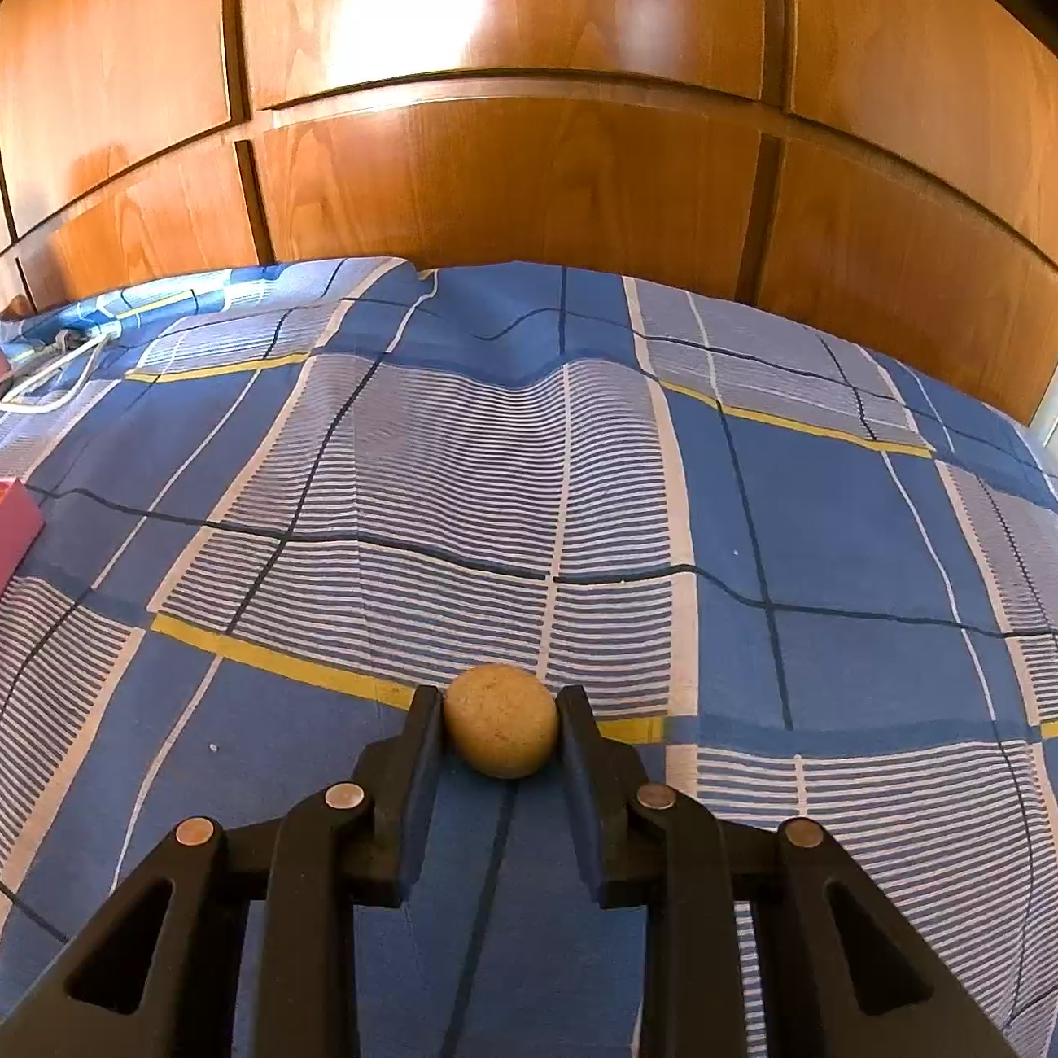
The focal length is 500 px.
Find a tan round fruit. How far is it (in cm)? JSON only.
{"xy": [500, 719], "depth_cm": 10.6}
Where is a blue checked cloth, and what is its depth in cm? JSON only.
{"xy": [793, 530], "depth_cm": 16.4}
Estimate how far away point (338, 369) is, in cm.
22.7
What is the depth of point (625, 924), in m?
0.088
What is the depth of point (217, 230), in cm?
31.1
